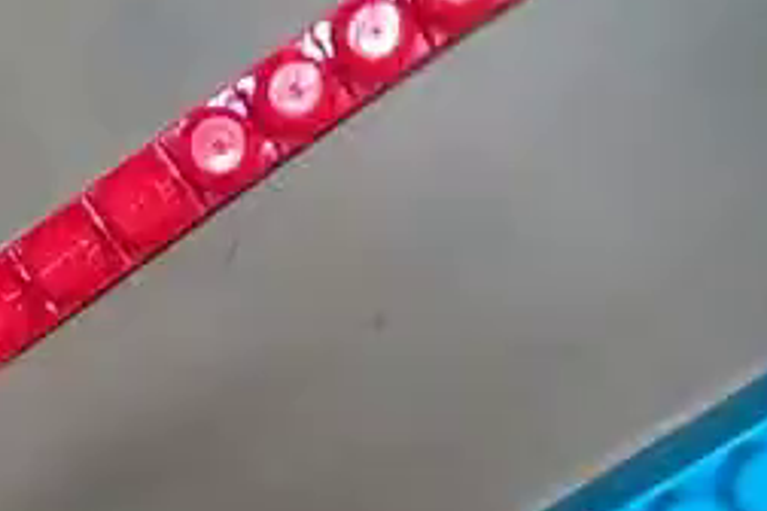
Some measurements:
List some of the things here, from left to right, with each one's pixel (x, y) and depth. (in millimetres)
1. red cylindrical object: [68, 257], 392 mm
2. red cylindrical object: [217, 150], 394 mm
3. red cylindrical object: [296, 95], 392 mm

